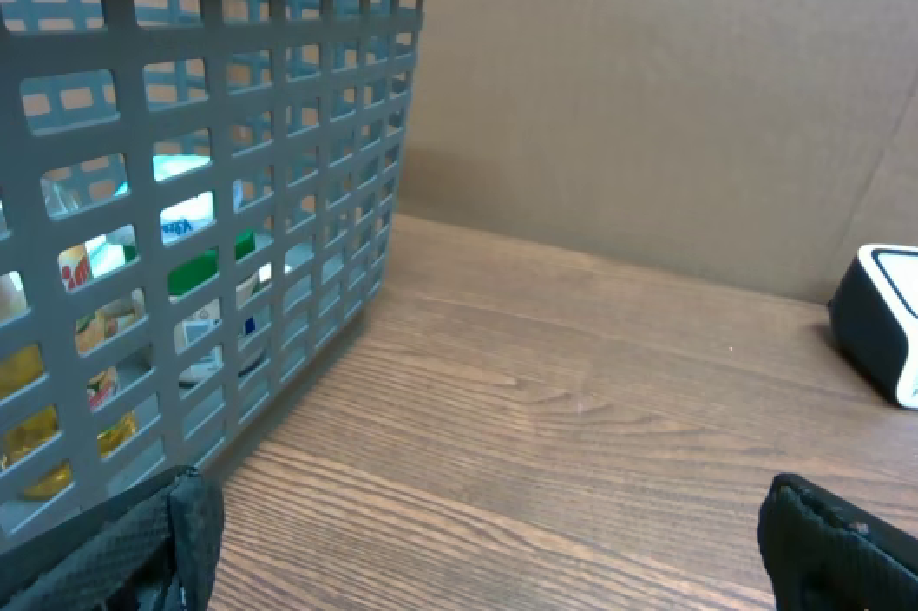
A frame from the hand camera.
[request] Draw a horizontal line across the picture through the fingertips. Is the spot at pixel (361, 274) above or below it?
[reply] above
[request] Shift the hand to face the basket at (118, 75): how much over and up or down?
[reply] 0.098m left, then 0.060m up
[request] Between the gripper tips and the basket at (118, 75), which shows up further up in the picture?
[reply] the basket at (118, 75)
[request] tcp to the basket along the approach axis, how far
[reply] 0.091m
